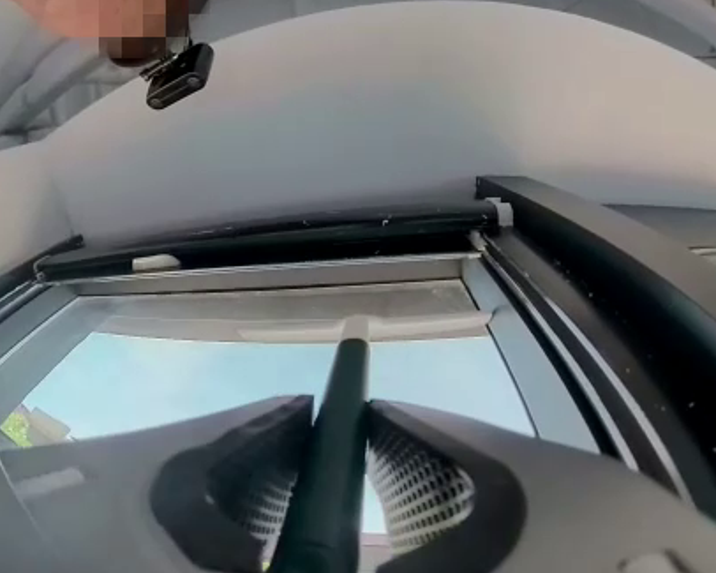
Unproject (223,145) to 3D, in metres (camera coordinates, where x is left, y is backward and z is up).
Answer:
(0.190, -0.327, 0.201)

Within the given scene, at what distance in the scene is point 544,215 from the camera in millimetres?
189

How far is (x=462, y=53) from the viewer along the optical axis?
0.841 ft

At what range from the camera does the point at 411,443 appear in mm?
81

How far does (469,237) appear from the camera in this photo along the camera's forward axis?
23.5 cm

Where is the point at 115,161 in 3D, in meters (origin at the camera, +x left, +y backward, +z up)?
(0.416, -0.335, 0.216)

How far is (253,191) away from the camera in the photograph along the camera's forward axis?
0.361m

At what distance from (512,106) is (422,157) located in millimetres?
138

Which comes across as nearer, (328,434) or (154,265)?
(328,434)

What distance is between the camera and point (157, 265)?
26.9cm

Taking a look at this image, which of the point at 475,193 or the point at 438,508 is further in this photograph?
the point at 475,193

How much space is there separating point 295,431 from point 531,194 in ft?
0.888

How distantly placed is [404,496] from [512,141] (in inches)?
15.55

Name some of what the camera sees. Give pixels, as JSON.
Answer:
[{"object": "blade", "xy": [351, 332]}]

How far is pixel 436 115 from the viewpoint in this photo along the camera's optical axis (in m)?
0.299

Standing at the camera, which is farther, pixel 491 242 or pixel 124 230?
pixel 124 230

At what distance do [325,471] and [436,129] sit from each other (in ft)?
1.195

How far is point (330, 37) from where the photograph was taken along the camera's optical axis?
25.4 cm
